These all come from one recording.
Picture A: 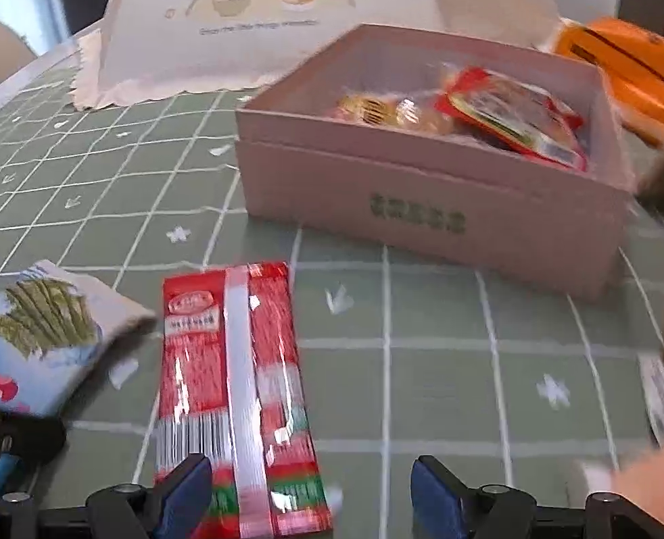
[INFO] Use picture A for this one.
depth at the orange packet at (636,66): 35.7 cm
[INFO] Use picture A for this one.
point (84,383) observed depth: 20.6 cm
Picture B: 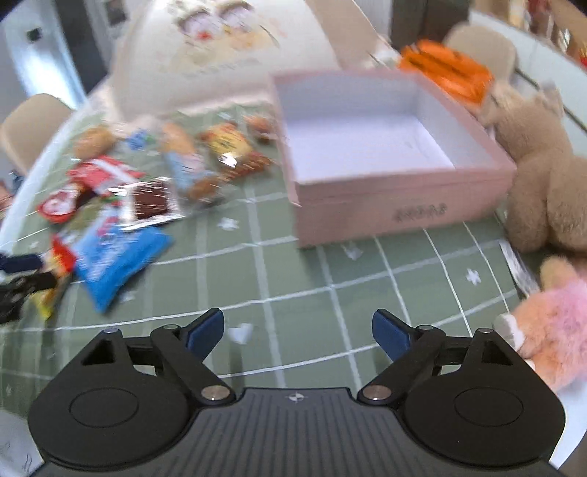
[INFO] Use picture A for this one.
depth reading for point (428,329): 22.3 cm
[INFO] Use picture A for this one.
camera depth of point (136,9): 46.4 cm
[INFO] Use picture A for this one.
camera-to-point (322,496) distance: 16.0 cm
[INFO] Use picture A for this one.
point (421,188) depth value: 23.6 cm
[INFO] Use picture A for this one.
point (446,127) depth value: 28.7 cm
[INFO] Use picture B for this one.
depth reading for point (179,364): 6.5 cm
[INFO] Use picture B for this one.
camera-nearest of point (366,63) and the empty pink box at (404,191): the empty pink box at (404,191)
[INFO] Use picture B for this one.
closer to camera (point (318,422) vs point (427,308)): point (318,422)
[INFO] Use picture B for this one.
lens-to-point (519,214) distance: 18.6 cm
